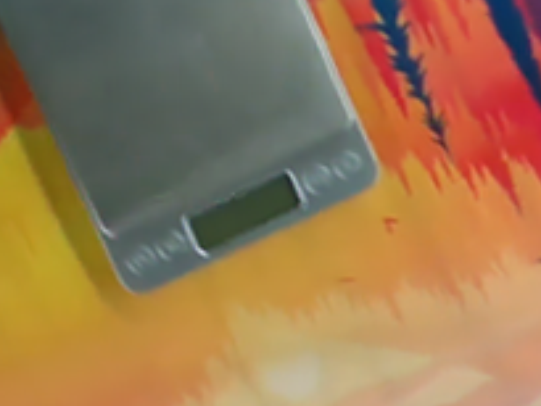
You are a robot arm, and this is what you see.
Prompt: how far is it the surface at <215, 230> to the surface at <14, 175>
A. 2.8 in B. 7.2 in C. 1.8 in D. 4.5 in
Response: A

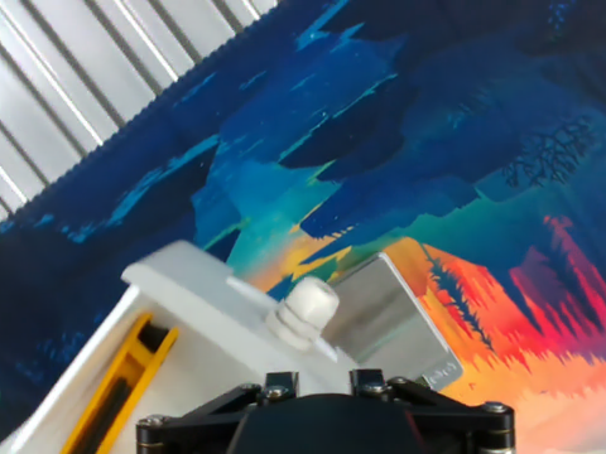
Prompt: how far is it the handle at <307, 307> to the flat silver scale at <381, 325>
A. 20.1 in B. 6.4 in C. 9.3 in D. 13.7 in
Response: B

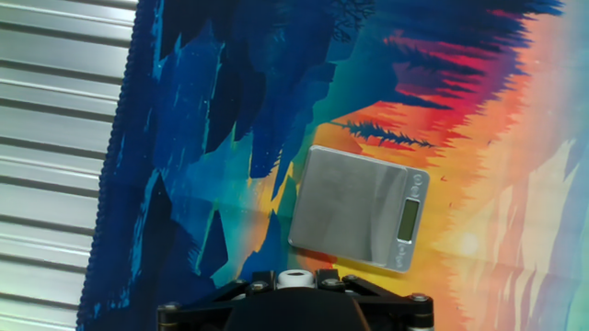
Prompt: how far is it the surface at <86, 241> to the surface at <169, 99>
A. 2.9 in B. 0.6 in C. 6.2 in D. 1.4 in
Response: C

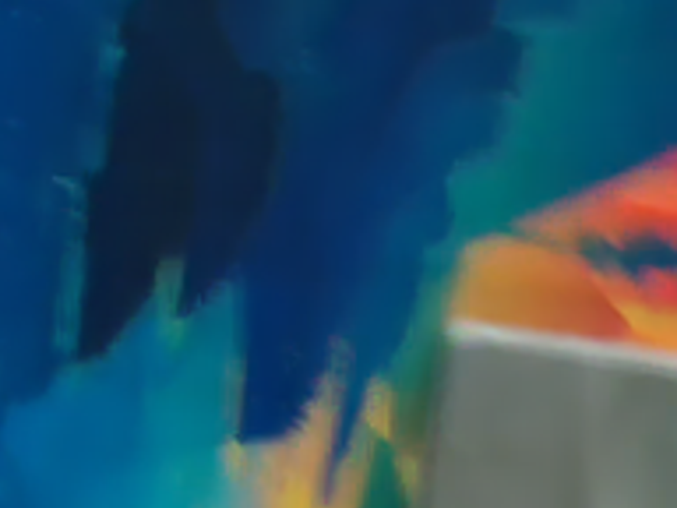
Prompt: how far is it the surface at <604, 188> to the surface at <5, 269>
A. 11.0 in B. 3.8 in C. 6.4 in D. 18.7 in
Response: C

